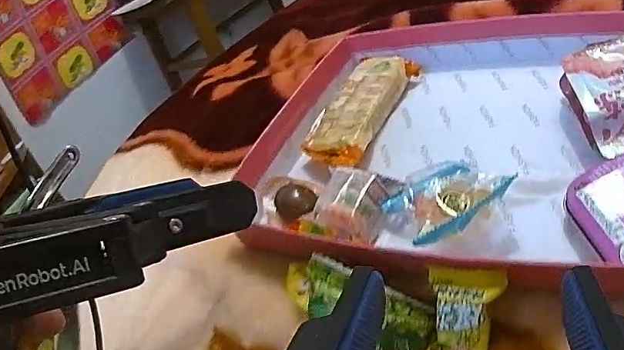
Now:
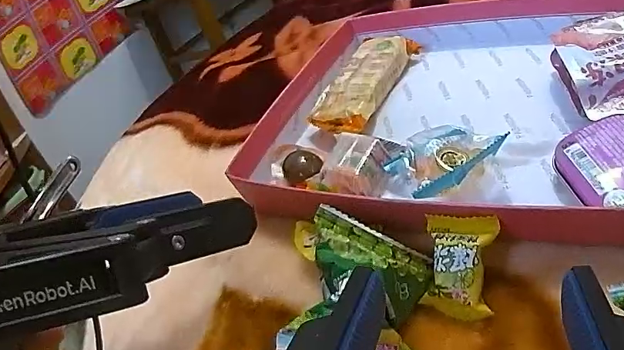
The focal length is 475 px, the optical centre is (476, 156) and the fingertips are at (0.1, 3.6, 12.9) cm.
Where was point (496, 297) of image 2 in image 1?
out of view
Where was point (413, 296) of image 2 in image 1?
out of view
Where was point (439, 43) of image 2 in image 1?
[439, 64]
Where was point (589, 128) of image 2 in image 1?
[603, 166]
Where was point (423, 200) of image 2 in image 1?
[424, 249]
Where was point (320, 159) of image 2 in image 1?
[313, 194]
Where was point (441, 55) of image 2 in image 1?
[442, 76]
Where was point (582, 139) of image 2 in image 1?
[596, 180]
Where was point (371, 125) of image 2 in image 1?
[368, 156]
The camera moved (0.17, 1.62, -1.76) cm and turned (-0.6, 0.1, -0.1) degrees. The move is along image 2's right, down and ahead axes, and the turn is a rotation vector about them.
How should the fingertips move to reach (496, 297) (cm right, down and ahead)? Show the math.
Same point in image 1: out of view, so can't triangulate
Depth ≈ 19.2 cm
Right of the camera ≈ 0.8 cm
Down from the camera ≈ 5.9 cm
From the fingertips = (right, down, depth) - fingertips = (0.8, 5.9, 19.2) - (0.1, 3.6, 12.9) = (0.7, 2.3, 6.3) cm
Would closing now pinch that exact spot? no
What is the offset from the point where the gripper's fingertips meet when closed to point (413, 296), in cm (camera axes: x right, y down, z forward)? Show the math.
Same point in image 1: out of view, so can't triangulate
Depth ≈ 19.3 cm
Right of the camera ≈ -2.7 cm
Down from the camera ≈ 5.9 cm
From the fingertips = (right, down, depth) - fingertips = (-2.7, 5.9, 19.3) - (0.1, 3.6, 12.9) = (-2.8, 2.3, 6.4) cm
Would closing now pinch that exact spot? no
